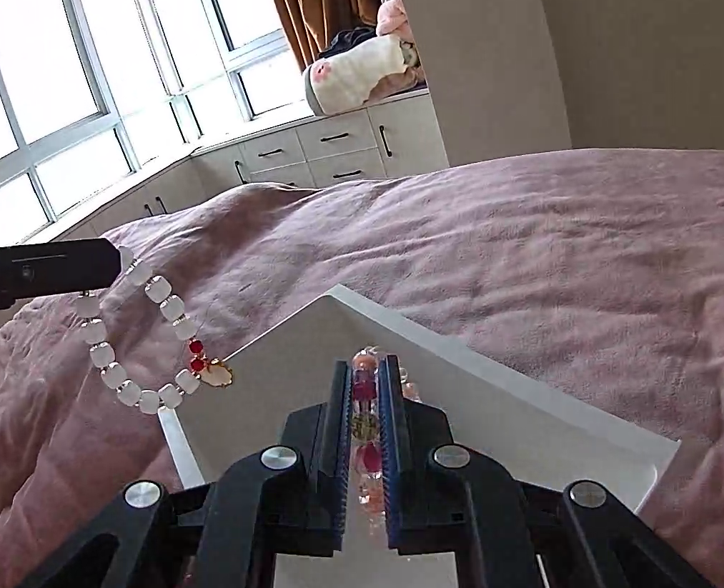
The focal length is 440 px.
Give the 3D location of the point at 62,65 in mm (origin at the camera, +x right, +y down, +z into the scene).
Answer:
(-1832, -1337, 1930)

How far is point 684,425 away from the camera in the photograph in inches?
9.03

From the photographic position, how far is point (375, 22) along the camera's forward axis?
1737 mm

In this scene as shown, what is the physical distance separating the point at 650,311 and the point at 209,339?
1.578 feet

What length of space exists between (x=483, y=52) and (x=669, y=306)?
969 millimetres

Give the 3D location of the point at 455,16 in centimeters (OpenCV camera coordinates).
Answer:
(25.2, -74.2, 99.0)

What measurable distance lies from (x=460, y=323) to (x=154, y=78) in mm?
3044

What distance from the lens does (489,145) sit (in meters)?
1.19

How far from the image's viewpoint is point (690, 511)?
0.18m

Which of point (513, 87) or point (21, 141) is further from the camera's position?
point (21, 141)

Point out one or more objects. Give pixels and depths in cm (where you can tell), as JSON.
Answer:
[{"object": "multicolour bead bracelet", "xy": [364, 392]}, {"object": "open white box", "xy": [547, 428], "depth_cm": 19.8}]

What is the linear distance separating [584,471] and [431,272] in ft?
1.12

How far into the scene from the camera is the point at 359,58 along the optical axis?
148.5 cm

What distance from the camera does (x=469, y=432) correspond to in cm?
27.2

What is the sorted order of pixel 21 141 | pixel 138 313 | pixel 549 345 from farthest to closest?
pixel 21 141
pixel 138 313
pixel 549 345

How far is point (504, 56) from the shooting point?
100.5 cm

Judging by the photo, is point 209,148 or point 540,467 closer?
point 540,467

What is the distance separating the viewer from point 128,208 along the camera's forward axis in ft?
6.01
